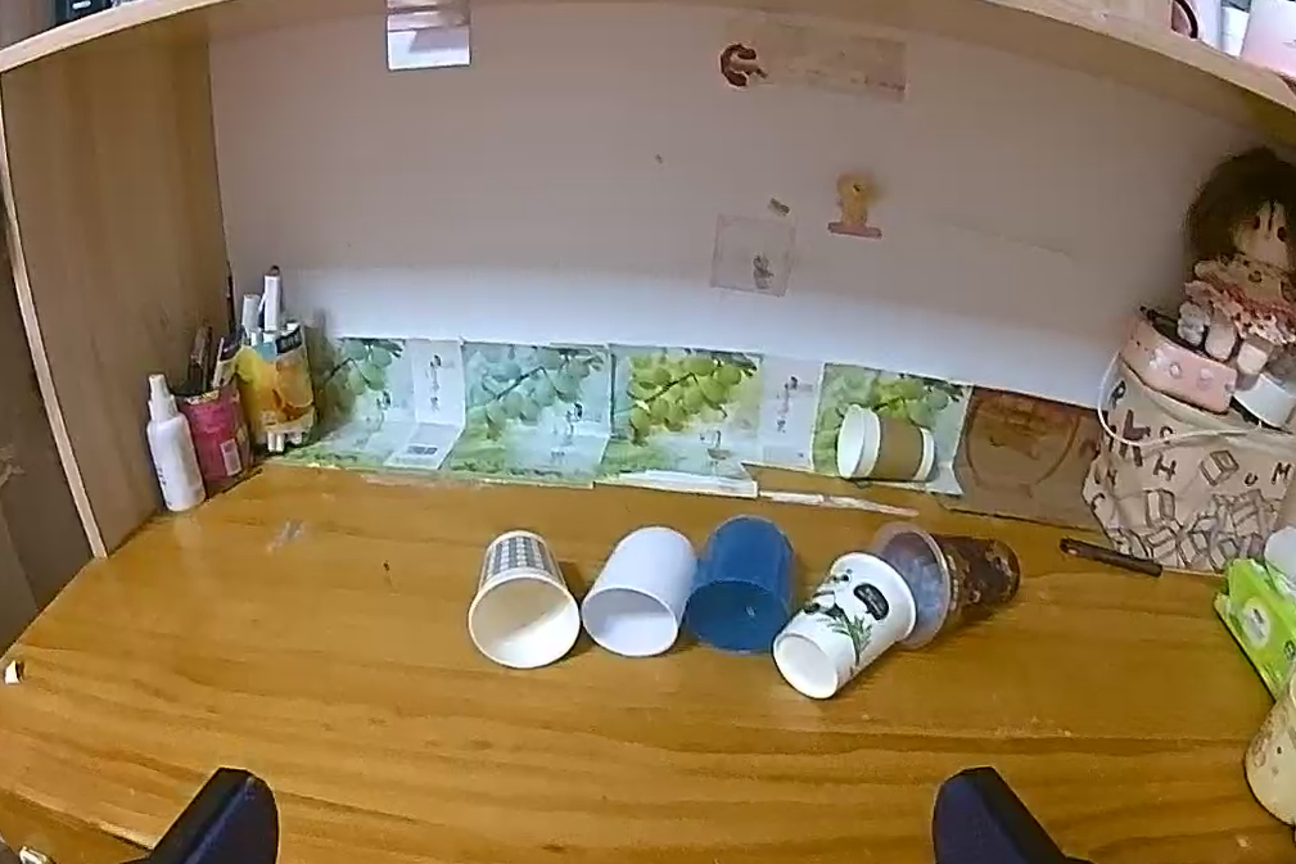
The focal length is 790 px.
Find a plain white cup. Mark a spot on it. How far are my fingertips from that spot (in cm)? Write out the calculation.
Where the fingertips would meet: at (596, 754), depth ≈ 13.1 cm
Plain white cup: at (633, 610), depth ≈ 53.6 cm
Ahead = object depth - fingertip depth = 53.6 - 13.1 = 40.5 cm
Right of the fingertips ≈ 2.5 cm
Down from the fingertips ≈ 0.7 cm
Total distance = sqrt(ahead^2 + right^2 + down^2) = sqrt(40.5^2 + 2.5^2 + 0.7^2) = 40.6 cm
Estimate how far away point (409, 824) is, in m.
0.421
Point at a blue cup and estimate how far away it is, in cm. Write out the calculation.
Position in the image: (740, 604)
Edge pixels: (696, 572), (792, 597)
Apparent size = sqrt((792 - 696)^2 + (597 - 572)^2) = 99 px
Real size ≈ 6.8 cm
Distance from the camera = focal length * real size / apparent size = 790 * 6.8 / 99 = 54.3 cm
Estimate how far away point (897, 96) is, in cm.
58.5
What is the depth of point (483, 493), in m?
0.723
